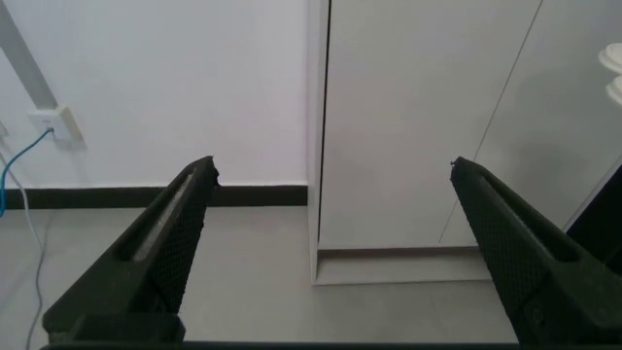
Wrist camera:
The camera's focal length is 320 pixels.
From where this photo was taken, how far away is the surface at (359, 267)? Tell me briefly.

About 781 mm from the camera.

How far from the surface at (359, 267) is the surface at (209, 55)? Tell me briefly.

Close to 608 mm.

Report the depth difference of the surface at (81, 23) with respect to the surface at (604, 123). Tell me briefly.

Roughly 126 mm farther from the camera.

